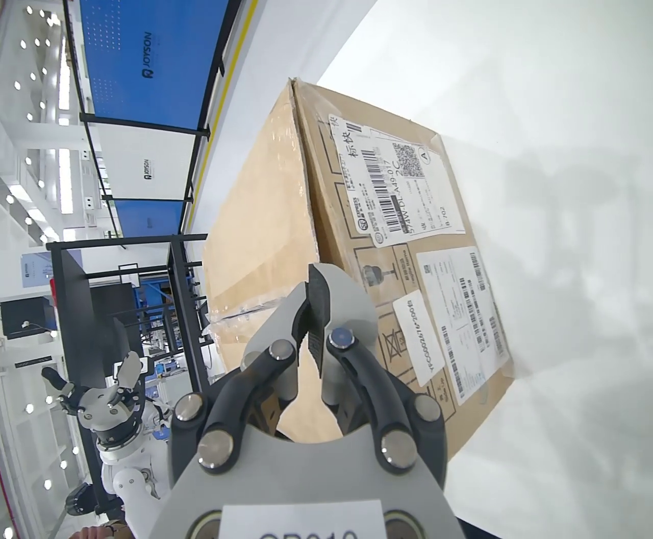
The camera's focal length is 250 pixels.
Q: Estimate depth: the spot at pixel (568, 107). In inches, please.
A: 6.1
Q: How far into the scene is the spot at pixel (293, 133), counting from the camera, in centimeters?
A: 13.7
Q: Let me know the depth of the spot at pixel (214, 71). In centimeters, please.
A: 199.0
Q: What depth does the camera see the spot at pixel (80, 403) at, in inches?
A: 13.8
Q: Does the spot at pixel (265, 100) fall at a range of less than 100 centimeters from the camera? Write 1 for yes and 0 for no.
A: 0
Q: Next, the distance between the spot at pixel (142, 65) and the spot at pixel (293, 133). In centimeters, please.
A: 263.1
